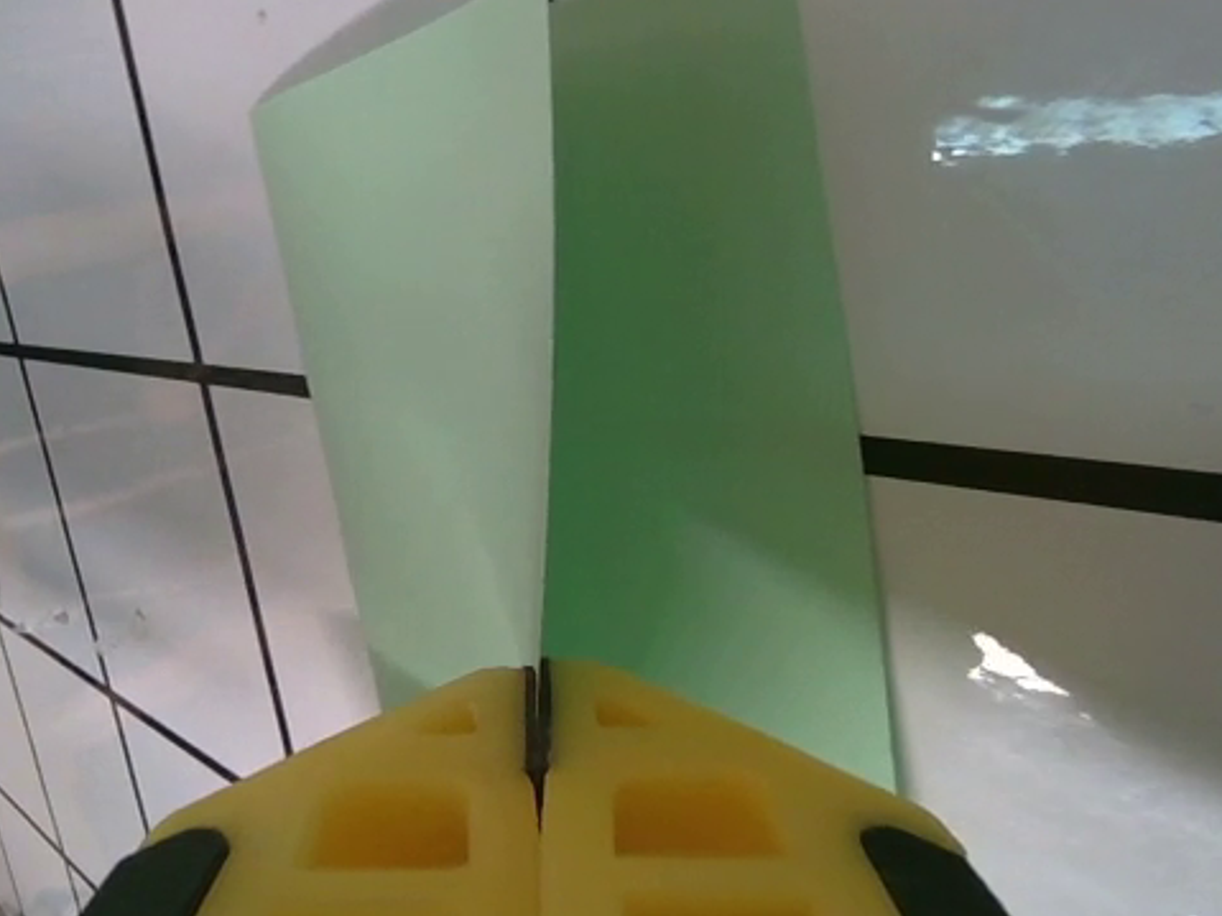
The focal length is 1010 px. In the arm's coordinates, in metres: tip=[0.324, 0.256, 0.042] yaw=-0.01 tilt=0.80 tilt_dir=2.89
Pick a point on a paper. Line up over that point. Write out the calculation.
Paper: pixel (697, 368)
Spot straight below the gripper: (724, 599)
Error right in the image ~ -0.003 m
Error up in the image ~ 0.026 m
Image right, in the arm's axes = (cos(yaw), sin(yaw)) = (cos(-0.01), sin(-0.01)) = (1.000, -0.010)
Image up, in the arm's axes = (-sin(yaw), cos(yaw)) = (0.010, 1.000)
Move = error right * image right + error up * image up = -0.003 * (1.000, -0.010) + 0.026 * (0.010, 1.000) = (-0.003, 0.026) m
Goal = tip + move = (0.324, 0.256) + (-0.003, 0.026) = (0.321, 0.282) m
Distance to move = sqrt((-0.003)**2 + 0.026**2) = 0.026 m
Lined up already (within 0.02 m)? 0.026 >= 0.02, so no
